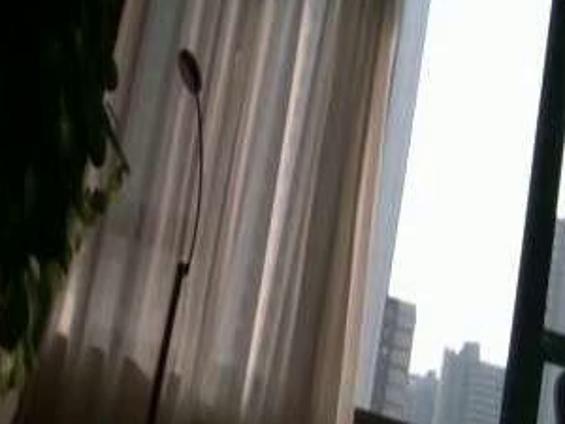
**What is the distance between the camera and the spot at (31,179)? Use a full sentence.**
The depth of the spot at (31,179) is 181 centimeters.

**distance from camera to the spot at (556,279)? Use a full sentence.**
The z-distance from the camera to the spot at (556,279) is 279 centimeters.

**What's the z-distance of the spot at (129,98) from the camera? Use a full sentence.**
Along the camera's viewing axis, the spot at (129,98) is 267 centimeters out.

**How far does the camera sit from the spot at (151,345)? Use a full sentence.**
Measured from the camera, the spot at (151,345) is 249 centimeters away.

